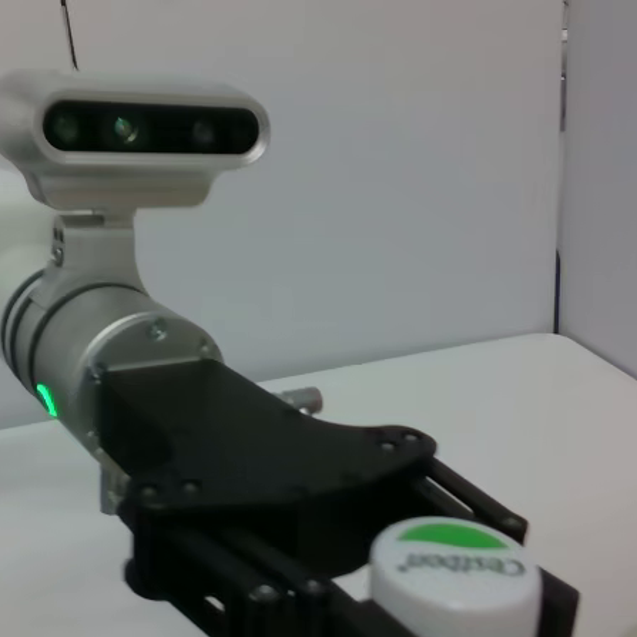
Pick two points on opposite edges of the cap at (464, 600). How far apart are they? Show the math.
Actual span ≈ 2.8 cm
Edges: (375, 600), (540, 600)
Span in the image = 540 - 375 = 165 px
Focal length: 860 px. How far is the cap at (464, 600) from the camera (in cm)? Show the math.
Distance = focal length × actual span / span in the image = 860 × 2.8 / 165 = 14.6 cm
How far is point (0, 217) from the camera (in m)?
0.403
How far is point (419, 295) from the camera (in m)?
0.793
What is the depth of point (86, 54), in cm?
66.7
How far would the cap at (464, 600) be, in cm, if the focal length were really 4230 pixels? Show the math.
Distance = focal length × actual span / span in the image = 4230 × 2.8 / 165 = 71.8 cm
